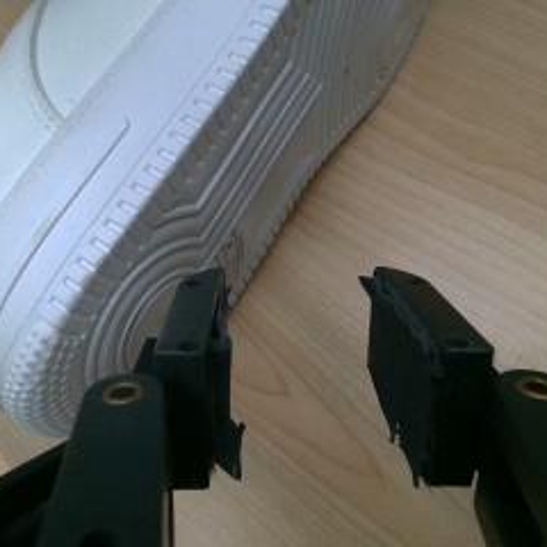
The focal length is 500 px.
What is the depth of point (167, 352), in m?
0.073
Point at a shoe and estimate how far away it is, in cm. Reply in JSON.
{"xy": [117, 167], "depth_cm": 11.8}
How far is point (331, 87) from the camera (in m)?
0.166
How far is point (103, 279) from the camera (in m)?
0.114
